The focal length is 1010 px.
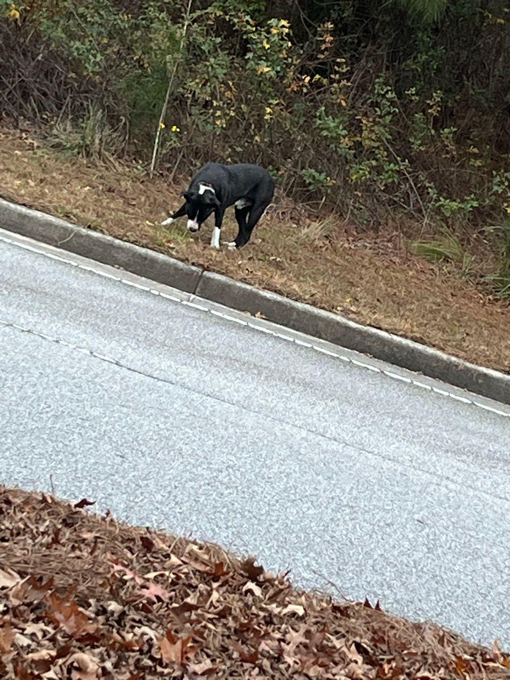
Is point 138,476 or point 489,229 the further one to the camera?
point 489,229

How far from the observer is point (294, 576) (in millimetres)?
4176

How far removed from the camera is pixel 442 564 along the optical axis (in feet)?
15.6

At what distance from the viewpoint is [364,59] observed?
632 inches

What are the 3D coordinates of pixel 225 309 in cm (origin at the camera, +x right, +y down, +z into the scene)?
(-26, -27, 899)

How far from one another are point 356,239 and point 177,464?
31.9 feet

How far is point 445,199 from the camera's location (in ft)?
51.9

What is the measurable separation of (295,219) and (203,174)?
3.80m

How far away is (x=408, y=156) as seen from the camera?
16.2 meters

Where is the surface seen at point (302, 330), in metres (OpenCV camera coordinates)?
(0.43, -0.09, 9.11)

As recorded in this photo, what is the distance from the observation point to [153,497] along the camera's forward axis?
452cm

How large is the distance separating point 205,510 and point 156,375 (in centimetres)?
195

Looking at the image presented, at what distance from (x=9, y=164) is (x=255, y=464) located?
7.09 metres

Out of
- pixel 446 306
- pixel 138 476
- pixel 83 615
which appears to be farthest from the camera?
pixel 446 306

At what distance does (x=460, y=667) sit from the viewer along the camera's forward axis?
327 cm

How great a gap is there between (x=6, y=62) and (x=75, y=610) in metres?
12.4

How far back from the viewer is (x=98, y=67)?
46.4ft

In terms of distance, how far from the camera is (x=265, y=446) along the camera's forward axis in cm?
565

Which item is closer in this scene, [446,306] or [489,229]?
[446,306]

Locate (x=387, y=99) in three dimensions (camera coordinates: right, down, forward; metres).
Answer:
(2.13, -3.85, 16.23)

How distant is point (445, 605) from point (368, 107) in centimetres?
1249

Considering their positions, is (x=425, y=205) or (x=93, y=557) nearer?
(x=93, y=557)

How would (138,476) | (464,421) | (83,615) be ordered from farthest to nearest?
1. (464,421)
2. (138,476)
3. (83,615)
